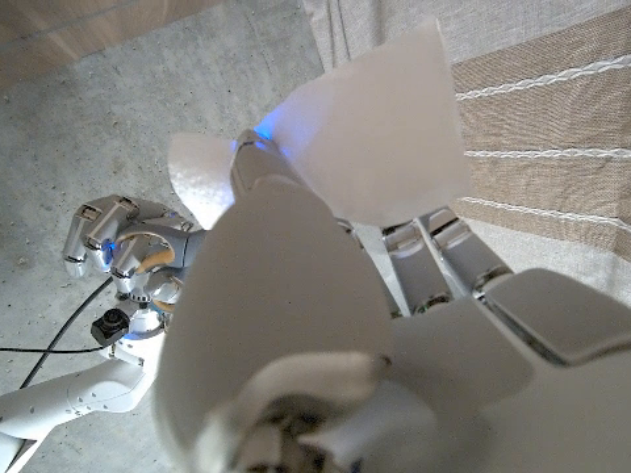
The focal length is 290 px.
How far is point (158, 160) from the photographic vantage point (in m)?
0.75

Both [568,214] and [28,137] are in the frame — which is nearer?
[568,214]

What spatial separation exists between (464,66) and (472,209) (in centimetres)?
28.6

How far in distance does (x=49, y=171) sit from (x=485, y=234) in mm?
952

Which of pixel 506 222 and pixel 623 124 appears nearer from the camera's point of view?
pixel 623 124

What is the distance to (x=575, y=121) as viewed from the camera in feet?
1.26

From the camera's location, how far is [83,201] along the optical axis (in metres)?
0.71

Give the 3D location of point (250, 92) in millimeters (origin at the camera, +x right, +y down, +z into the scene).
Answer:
(-161, -341, 788)

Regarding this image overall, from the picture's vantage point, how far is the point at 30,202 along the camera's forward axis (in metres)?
0.67

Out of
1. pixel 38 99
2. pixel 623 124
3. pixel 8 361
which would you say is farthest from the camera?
pixel 8 361

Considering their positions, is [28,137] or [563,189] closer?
[563,189]

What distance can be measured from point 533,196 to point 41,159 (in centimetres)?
96.5

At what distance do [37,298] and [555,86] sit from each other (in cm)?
105.2

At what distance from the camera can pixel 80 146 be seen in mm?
685

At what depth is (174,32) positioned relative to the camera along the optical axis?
2.299 ft

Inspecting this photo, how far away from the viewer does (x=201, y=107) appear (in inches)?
29.74

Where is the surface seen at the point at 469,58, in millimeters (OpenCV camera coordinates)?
(262, -276, 474)

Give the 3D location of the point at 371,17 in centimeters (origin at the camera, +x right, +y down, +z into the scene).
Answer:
(12.5, -43.6, 63.5)

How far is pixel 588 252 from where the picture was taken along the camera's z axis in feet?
1.50

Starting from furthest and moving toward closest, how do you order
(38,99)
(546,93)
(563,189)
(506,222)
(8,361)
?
(8,361) > (38,99) > (506,222) > (563,189) > (546,93)

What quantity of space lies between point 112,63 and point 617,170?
0.93m

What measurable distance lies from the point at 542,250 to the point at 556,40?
13.59 inches

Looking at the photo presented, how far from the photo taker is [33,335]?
0.73m
